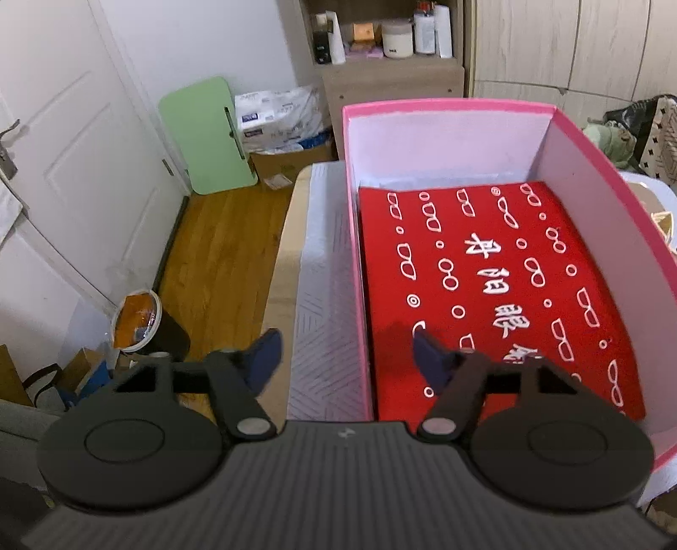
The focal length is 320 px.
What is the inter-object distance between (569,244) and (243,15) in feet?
4.31

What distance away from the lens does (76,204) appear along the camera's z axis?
31.60 inches

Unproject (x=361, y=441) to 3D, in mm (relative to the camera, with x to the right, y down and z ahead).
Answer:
(4, 36, 56)

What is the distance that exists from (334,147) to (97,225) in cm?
99.4

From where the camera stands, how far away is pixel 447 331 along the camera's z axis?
8.17 inches

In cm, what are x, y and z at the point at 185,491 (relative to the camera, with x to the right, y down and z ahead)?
(-2.8, 4.1, 4.0)

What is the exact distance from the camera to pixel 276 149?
124.5cm

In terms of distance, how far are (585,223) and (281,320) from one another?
280mm

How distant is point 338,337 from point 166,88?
1.49m

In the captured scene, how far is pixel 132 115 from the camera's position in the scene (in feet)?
3.56

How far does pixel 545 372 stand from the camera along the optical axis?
7.6 cm

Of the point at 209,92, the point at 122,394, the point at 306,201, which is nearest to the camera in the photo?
the point at 122,394

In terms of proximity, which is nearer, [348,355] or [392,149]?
[348,355]

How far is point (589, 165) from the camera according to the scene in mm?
200

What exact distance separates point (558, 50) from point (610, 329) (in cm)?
101.4

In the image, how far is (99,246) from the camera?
0.92 m

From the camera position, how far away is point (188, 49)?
100.1cm

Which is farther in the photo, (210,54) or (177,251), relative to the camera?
(177,251)

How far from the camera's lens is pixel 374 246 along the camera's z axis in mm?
254

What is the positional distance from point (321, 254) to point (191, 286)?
3.716ft

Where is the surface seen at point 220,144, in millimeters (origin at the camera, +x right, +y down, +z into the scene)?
(-582, -556, 1345)

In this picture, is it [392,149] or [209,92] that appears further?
[209,92]

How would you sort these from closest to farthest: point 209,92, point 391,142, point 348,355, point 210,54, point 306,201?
1. point 348,355
2. point 391,142
3. point 306,201
4. point 210,54
5. point 209,92
